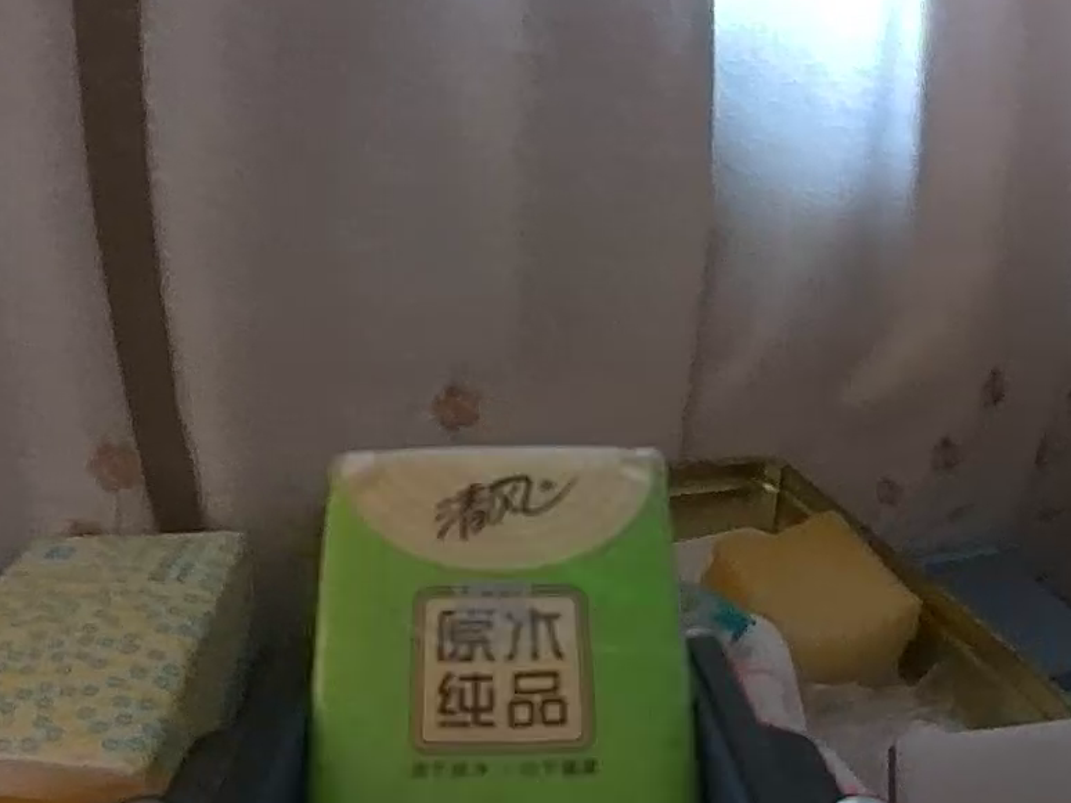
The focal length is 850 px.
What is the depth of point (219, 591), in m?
0.261
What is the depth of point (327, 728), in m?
0.094
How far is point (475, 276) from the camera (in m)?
0.292
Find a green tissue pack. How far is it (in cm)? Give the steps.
Pixel: (498, 669)
Endpoints: (312, 697), (689, 697)
Apparent span = 689 − 312 = 377 px
Real span ≈ 4.5 cm
Distance = focal length × real span / apparent span = 850 × 4.5 / 377 = 10.1 cm
